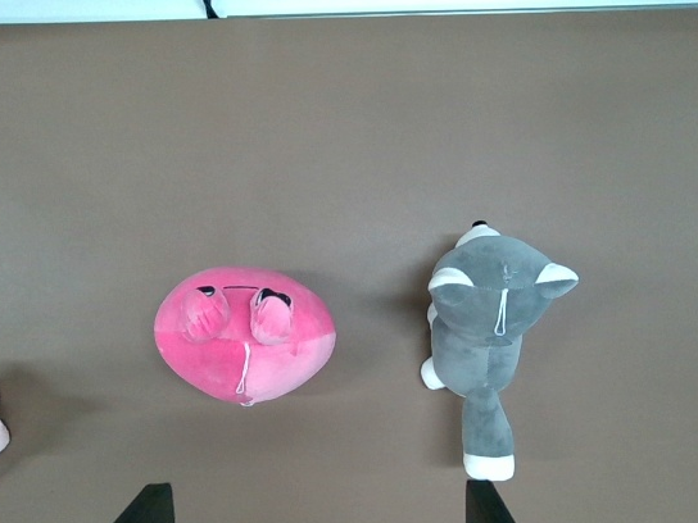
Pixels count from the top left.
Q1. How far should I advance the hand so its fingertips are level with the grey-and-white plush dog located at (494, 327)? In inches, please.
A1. 12.6in

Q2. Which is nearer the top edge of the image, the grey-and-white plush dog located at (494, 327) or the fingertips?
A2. the grey-and-white plush dog located at (494, 327)

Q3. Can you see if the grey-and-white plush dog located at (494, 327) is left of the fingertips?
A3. no

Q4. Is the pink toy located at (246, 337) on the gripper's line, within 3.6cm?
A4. no

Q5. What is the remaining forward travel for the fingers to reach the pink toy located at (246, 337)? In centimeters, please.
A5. 29.7cm

